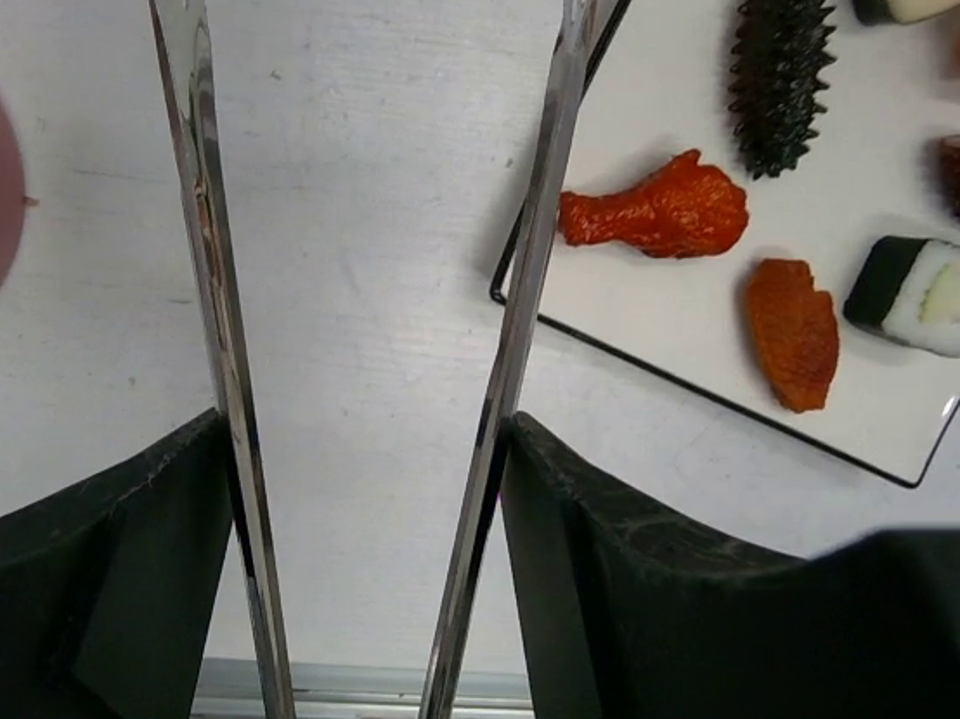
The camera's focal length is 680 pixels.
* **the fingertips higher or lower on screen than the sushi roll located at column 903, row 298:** lower
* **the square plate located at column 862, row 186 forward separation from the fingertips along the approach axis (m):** 0.140
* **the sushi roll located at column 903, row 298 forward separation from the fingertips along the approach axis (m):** 0.099
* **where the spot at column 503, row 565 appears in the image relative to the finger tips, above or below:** below
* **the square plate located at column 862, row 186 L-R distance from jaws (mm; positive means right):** 192
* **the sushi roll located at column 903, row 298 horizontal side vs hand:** right
